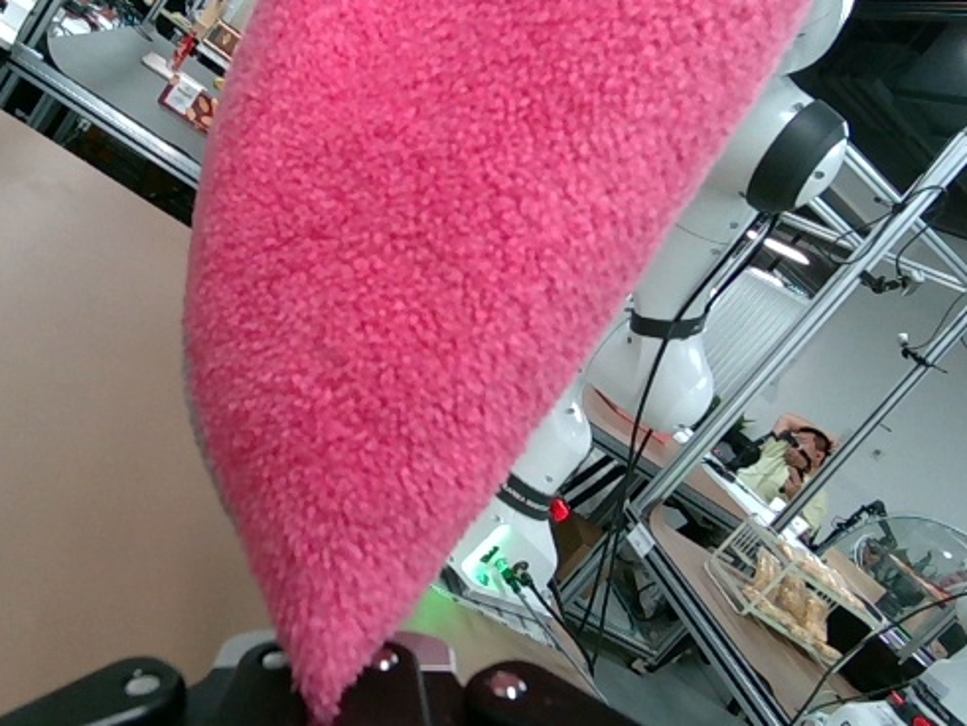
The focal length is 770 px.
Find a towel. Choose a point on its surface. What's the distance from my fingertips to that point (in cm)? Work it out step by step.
Where the fingertips would meet: pixel (346, 599), depth ≈ 16.4 cm
Towel: pixel (514, 36), depth ≈ 12.4 cm
Ahead = object depth − fingertip depth = 12.4 − 16.4 = -4.0 cm
Right of the fingertips ≈ 3.0 cm
Down from the fingertips ≈ -10.7 cm
Distance = √(ahead² + right² + down²) = √((-4.0)² + 3.0² + (-10.7)²) = 11.8 cm
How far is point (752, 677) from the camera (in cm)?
150.5
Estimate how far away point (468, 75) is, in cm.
12.6
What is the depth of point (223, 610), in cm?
64.1
